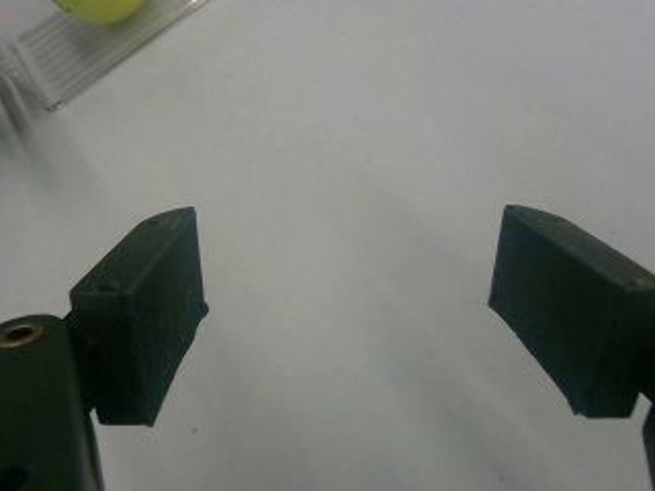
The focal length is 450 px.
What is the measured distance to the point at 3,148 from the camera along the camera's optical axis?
27.6 centimetres

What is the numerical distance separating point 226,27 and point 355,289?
0.20 meters

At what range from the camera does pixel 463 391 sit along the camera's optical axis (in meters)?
0.16

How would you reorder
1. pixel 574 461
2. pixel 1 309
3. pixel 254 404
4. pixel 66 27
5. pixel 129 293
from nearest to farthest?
pixel 129 293 < pixel 574 461 < pixel 254 404 < pixel 1 309 < pixel 66 27

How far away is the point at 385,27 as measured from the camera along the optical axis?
0.25 metres

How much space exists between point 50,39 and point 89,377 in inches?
13.05

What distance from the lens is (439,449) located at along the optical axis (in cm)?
15.2

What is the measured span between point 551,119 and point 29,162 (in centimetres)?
28.8

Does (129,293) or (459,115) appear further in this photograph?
(459,115)

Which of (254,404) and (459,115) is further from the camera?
(459,115)

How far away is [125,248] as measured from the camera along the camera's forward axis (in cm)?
8.1

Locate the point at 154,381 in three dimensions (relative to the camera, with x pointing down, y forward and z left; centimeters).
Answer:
(2.3, 7.5, 3.0)

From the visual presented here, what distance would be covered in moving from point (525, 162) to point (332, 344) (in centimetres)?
11.2

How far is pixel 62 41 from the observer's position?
0.999 ft

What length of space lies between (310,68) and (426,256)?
5.11 inches

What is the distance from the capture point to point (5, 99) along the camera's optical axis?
0.30 m

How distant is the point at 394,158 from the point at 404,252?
0.05 metres

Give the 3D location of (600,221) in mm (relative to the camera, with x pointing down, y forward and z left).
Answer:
(-9, 174, -105)

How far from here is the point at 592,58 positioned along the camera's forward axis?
207 mm

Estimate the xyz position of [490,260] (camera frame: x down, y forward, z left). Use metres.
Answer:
(0.006, 0.177, -0.064)

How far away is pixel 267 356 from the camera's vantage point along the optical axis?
17.9cm

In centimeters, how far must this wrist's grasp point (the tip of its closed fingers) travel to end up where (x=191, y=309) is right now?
4.1

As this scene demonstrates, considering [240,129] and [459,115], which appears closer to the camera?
[459,115]

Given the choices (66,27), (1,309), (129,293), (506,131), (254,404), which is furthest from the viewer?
(66,27)

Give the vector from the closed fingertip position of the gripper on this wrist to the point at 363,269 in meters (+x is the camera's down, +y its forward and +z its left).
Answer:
(0.003, 0.074, -0.009)

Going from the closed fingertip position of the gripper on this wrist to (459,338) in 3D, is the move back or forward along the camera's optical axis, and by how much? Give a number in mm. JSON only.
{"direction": "forward", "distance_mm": 54}

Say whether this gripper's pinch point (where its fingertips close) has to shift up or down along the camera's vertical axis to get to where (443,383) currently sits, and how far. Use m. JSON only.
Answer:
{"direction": "down", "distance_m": 0.043}
